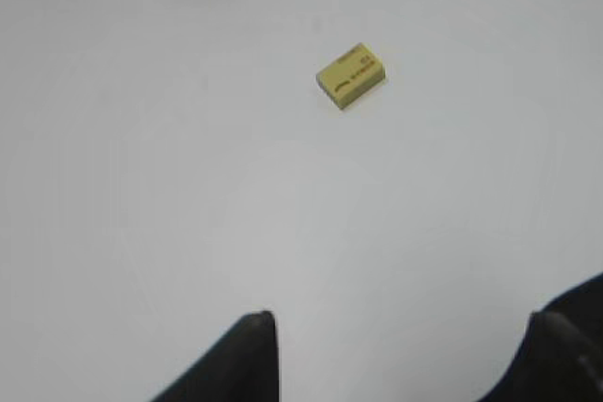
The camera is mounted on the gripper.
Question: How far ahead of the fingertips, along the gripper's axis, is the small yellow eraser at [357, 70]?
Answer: 256 millimeters.

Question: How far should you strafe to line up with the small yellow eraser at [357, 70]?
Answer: 18 millimeters left.

